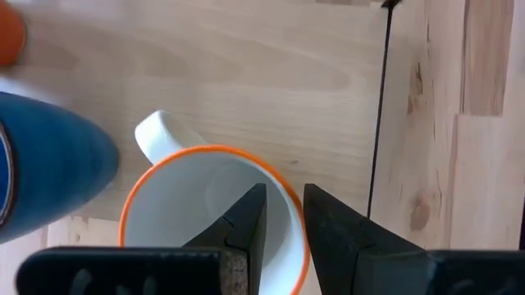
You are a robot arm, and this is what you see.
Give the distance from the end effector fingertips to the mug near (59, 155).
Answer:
13.5 cm
